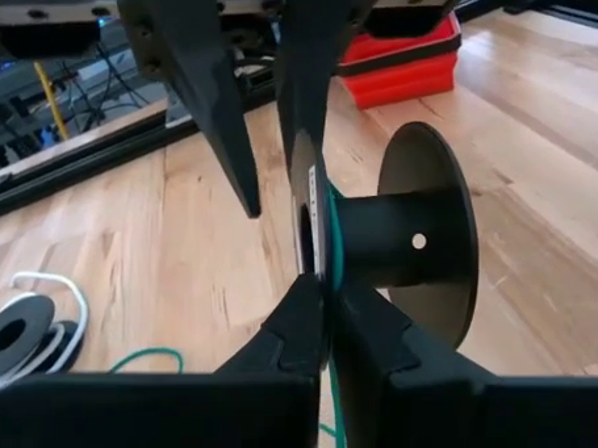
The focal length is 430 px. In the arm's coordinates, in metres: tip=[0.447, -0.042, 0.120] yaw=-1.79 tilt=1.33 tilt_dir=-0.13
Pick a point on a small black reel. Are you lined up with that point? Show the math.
Small black reel: pixel (409, 235)
Going straight down, the gripper lands at: (327, 289)
Error right in the image ≈ 0.024 m
Error up in the image ≈ 0.012 m
Image right, in the arm's axes = (cos(yaw), sin(yaw)) = (cos(-1.79), sin(-1.79)) = (-0.217, -0.976)
Image up, in the arm's axes = (-sin(yaw), cos(yaw)) = (0.976, -0.217)
Move = error right · image right + error up · image up = 0.024 · (-0.217, -0.976) + 0.012 · (0.976, -0.217) = (0.007, -0.026) m
Goal = tip + move = (0.447, -0.042) + (0.007, -0.026) = (0.454, -0.068) m
Length of the move = √(0.007² + (-0.026)²) = 0.027 m
Lined up (within 0.02 m)? 0.027 ≥ 0.02, so no
